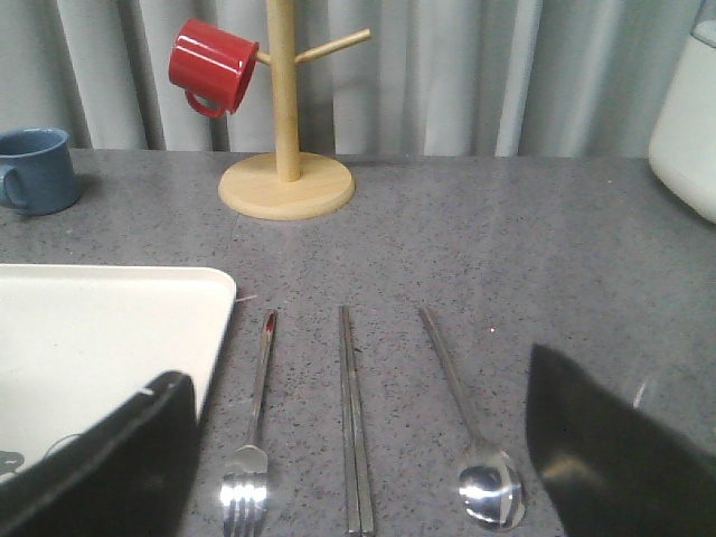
Looking at the image, is the fork at pixel x=244, y=486 situated on the gripper's left or right? Answer in a sentence. To reach the fork at pixel x=244, y=486, the hand has to go left.
How far left or right should I steer the arm to line up with the spoon at pixel x=490, y=489 (cm)? Answer in a sentence. Relative to the jaws, the side-to-side position of the spoon at pixel x=490, y=489 is 7 centimeters to the right.
What distance along the pointing axis separates the jaws from the spoon at pixel x=490, y=489 (cm)? Answer in a sentence. Ignoring sideways offset, the spoon at pixel x=490, y=489 is ahead of the fingertips along the approach axis by 15 centimeters.
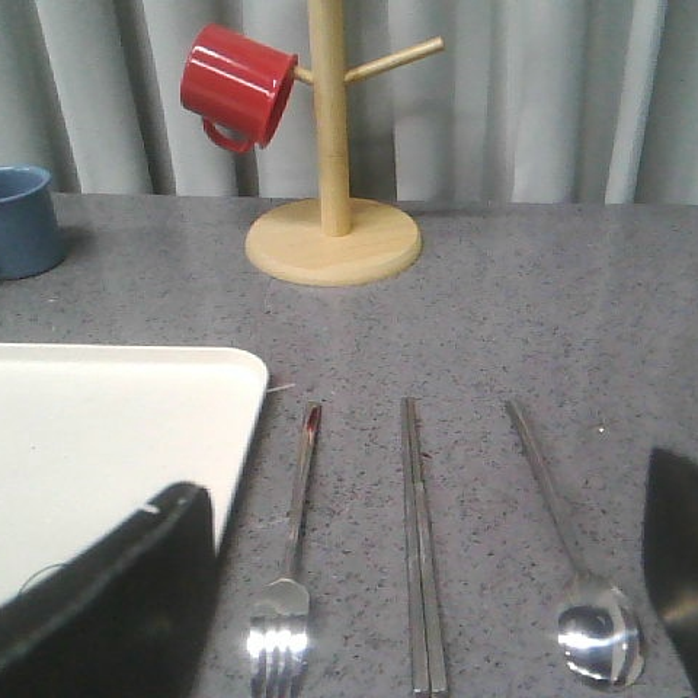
Looking at the image, is the fork situated on the gripper's left or right? Answer in a sentence. To reach the fork, the hand has to go left.
How far left or right should I steer the arm to line up with the white plate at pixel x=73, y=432 (cm)? Answer in a sentence. Relative to the jaws, the side-to-side position of the white plate is 20 centimeters to the left.
What distance along the pointing axis separates the jaws from the white plate (cm)? Answer in a sentence. Ignoring sideways offset, the white plate is ahead of the fingertips along the approach axis by 27 centimeters.
